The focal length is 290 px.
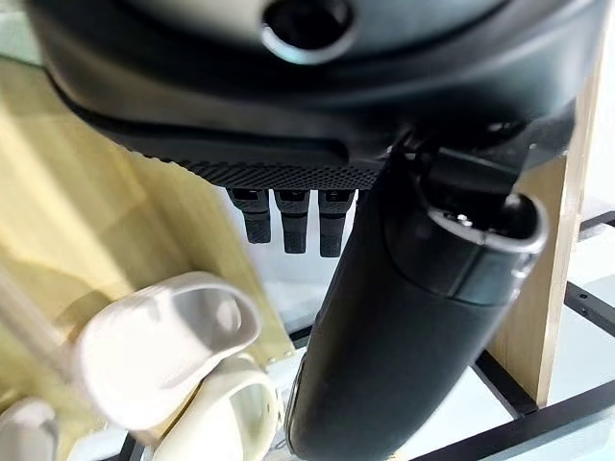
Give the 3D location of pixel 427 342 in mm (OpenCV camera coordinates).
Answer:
(26, 24, 71)

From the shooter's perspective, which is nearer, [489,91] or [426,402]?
[489,91]

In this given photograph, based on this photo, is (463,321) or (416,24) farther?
(463,321)

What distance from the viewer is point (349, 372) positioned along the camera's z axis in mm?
82

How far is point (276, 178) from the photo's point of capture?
0.283 feet

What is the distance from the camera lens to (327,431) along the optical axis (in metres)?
0.096

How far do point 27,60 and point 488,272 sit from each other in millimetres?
303

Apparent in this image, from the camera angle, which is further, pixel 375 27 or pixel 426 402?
pixel 426 402

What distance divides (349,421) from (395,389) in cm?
2.2

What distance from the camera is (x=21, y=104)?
0.198 meters

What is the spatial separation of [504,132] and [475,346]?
0.050 meters

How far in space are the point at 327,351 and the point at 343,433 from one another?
0.099 feet

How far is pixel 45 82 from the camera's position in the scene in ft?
0.676

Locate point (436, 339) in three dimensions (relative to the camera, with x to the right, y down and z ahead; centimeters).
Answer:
(2.8, 2.3, 7.0)

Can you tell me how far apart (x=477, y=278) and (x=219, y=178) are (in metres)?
0.073

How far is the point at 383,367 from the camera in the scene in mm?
78

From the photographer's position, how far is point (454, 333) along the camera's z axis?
69mm

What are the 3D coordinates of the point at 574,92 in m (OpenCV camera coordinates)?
(0.047, -0.028, 0.054)

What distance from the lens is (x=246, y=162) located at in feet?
0.238

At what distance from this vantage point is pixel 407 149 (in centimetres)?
6.2

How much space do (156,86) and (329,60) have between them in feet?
0.101
